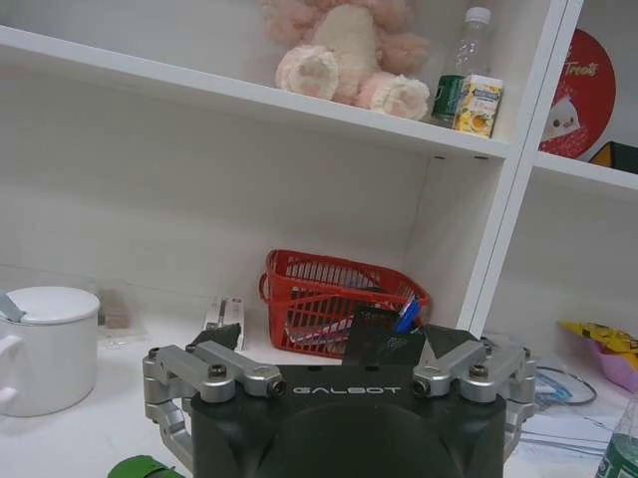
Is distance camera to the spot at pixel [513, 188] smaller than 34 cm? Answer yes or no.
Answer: No.
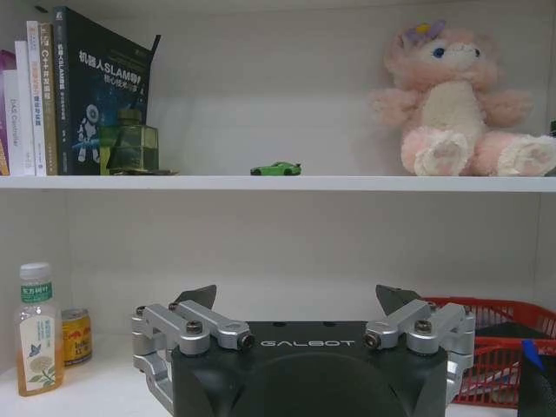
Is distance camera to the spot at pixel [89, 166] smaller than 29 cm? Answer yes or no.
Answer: No.
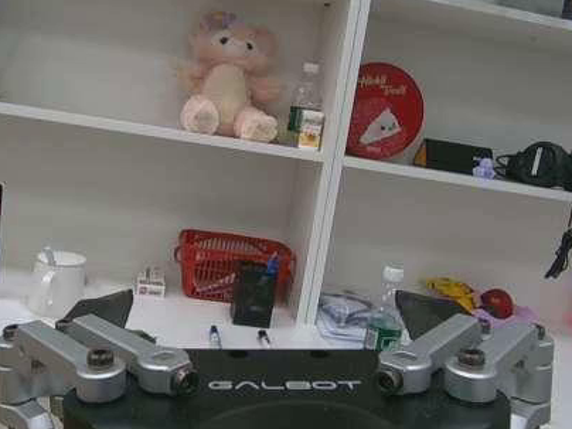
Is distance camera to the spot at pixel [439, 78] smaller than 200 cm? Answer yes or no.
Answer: Yes.
